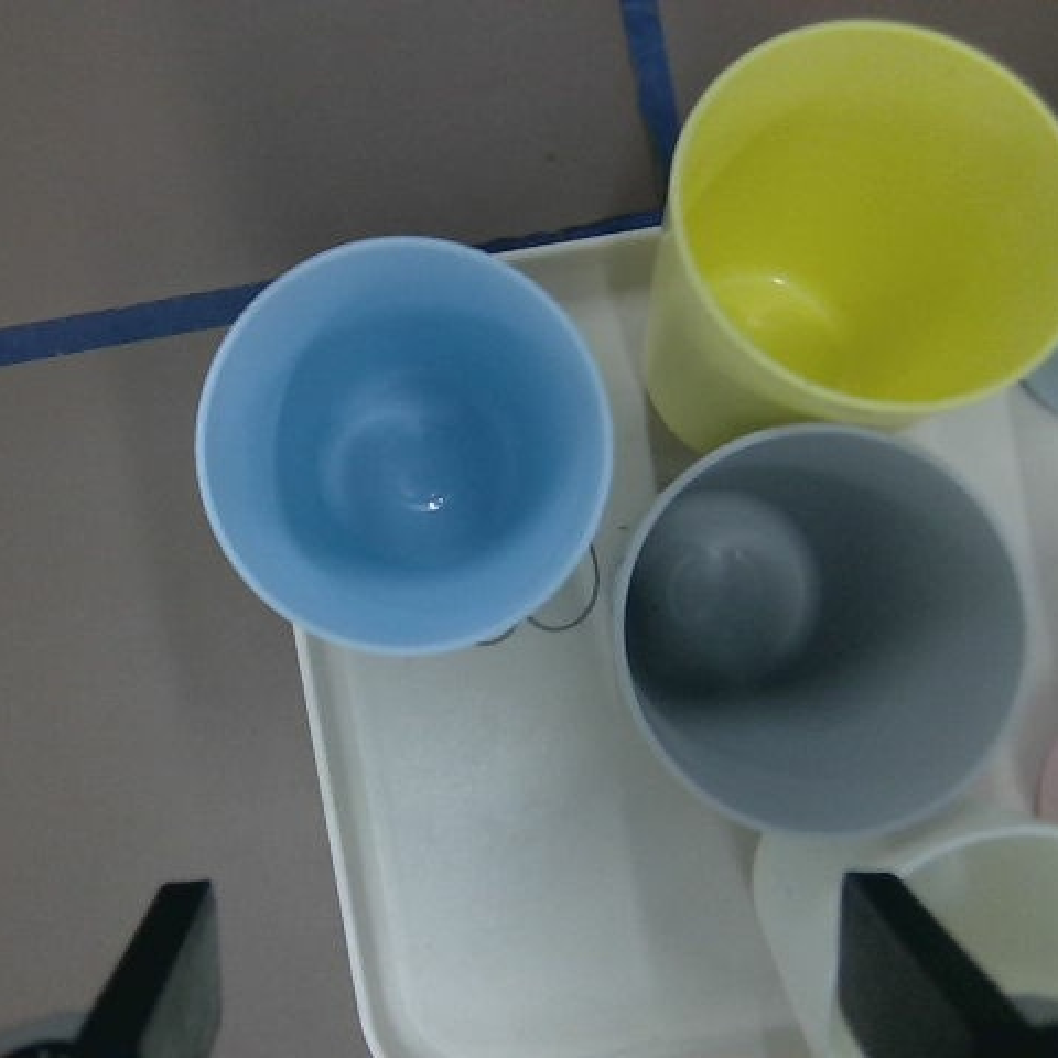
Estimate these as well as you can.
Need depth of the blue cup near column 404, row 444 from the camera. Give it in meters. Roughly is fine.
Close to 0.26 meters.

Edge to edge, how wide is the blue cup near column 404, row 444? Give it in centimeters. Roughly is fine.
8 centimeters or so.

